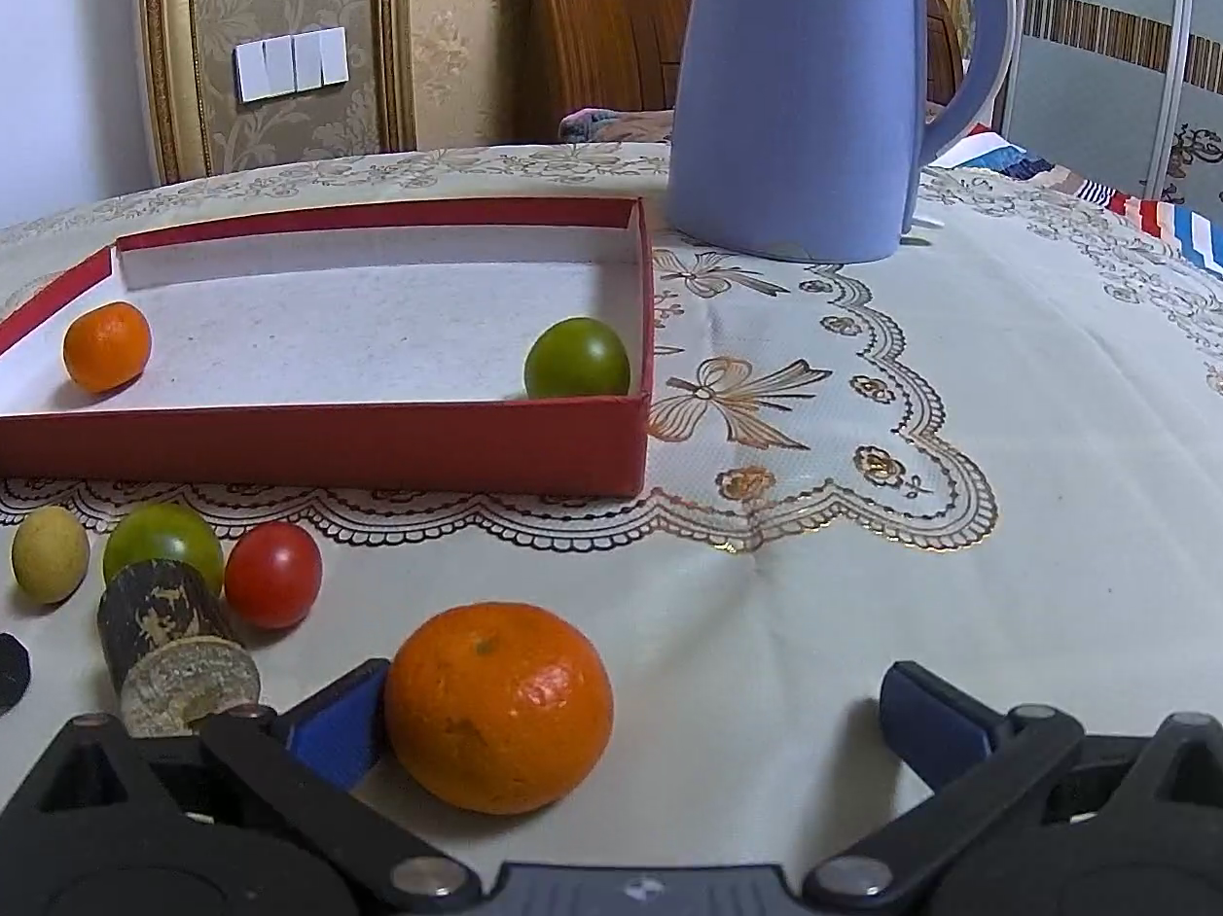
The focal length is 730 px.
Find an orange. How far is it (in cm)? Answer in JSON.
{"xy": [496, 693], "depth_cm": 11.1}
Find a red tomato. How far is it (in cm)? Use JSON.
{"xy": [274, 566], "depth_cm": 16.1}
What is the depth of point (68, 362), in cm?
24.1
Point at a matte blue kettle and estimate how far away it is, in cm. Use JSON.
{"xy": [805, 141], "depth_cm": 35.4}
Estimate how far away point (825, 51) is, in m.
0.325
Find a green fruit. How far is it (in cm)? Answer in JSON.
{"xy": [577, 360], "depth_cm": 22.1}
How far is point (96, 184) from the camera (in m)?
0.770
